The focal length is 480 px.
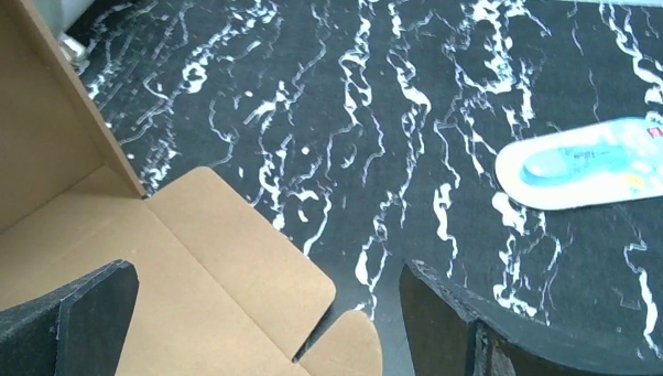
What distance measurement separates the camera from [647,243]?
0.374 metres

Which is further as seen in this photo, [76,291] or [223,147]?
[223,147]

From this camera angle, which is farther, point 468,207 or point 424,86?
point 424,86

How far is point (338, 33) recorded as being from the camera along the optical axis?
516mm

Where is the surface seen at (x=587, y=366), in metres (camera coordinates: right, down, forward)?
(0.035, 0.024, 0.067)

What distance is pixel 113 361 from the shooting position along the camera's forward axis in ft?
0.411

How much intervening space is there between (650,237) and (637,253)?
1.9 centimetres

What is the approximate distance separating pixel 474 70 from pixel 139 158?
329mm

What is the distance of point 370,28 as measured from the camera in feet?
1.715

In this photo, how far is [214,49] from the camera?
50.0cm

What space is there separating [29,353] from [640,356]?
1.188 ft

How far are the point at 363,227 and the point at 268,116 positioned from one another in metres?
0.146

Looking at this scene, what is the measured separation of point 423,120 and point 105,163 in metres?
0.286

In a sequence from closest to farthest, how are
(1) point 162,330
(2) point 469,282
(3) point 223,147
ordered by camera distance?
(1) point 162,330
(2) point 469,282
(3) point 223,147

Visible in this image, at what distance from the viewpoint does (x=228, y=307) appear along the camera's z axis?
0.332 meters

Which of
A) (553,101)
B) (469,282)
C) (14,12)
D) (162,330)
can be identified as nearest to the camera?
(14,12)

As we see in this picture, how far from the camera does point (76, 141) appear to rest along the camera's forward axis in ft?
1.198

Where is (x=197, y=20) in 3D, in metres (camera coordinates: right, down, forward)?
(-0.149, -0.186, 0.528)

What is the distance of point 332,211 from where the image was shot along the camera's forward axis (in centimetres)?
38.4

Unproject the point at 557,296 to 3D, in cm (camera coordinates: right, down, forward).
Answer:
(15.9, 7.7, 34.6)

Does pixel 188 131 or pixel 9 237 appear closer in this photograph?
pixel 9 237

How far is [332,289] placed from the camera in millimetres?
343

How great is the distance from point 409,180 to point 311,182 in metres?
0.081
